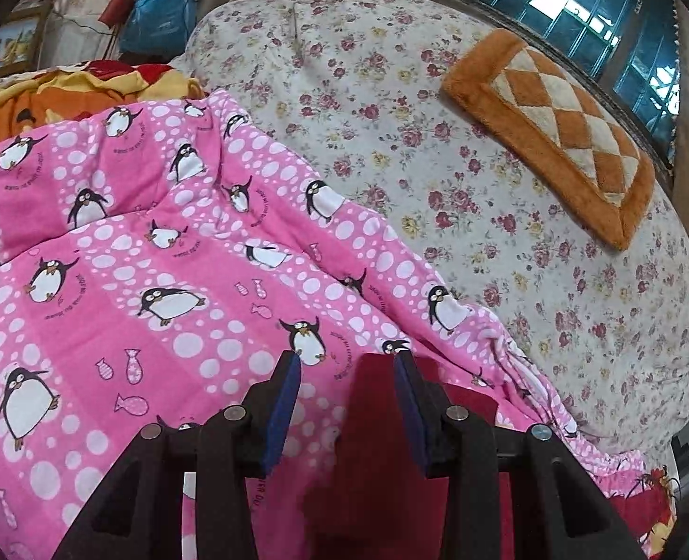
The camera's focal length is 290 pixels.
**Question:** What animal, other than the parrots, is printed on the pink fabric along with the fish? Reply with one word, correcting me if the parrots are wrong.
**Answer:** Penguins

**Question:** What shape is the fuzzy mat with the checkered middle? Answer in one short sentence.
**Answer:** The mat is rectangular.

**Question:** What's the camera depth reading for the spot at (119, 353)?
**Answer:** About 0.139 m

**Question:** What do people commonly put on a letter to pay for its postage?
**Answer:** A stamp

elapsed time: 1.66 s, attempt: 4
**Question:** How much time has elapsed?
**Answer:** 1.66 s

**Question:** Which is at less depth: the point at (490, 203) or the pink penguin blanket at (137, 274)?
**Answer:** The pink penguin blanket

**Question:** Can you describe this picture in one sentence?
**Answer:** A black two-fingered gripper reaches toward dark red cloth on pink penguin-print fabric, with a large floral-covered surface and a brown-and-cream checkered mat behind it.

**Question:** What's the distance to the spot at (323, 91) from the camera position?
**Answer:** About 0.389 m

